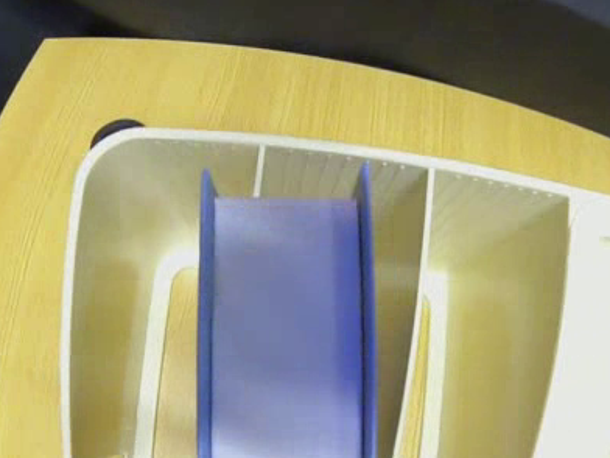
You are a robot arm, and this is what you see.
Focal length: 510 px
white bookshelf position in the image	(512, 380)
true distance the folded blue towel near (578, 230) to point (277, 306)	not in frame
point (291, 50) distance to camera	485 millimetres
